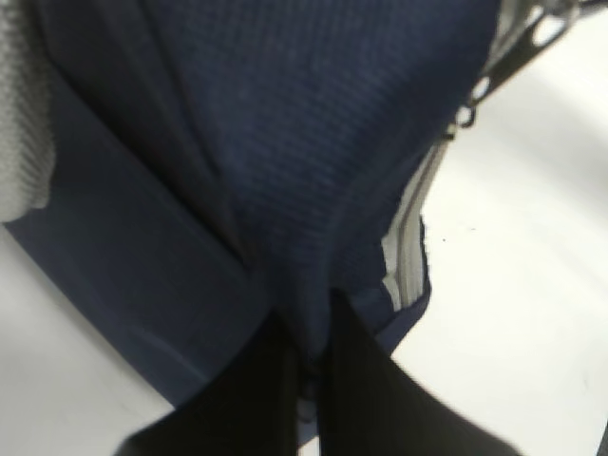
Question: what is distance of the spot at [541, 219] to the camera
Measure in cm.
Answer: 35.8 cm

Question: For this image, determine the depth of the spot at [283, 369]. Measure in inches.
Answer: 3.1 in

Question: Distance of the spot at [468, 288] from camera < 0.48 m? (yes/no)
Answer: yes

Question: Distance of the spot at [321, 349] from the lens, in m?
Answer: 0.100 m

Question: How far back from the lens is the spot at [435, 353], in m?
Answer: 0.285 m

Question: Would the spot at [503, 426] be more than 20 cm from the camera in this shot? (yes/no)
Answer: yes

